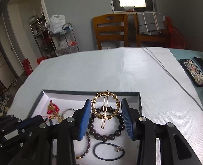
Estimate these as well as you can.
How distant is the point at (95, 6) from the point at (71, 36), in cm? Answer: approximately 51.1 centimetres
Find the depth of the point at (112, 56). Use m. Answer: approximately 0.407 metres
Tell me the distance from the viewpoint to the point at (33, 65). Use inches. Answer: approximately 75.5 inches
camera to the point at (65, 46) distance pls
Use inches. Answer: approximately 40.4 inches
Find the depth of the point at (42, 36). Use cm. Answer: approximately 176.9 centimetres
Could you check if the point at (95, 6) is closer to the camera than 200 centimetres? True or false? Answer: true
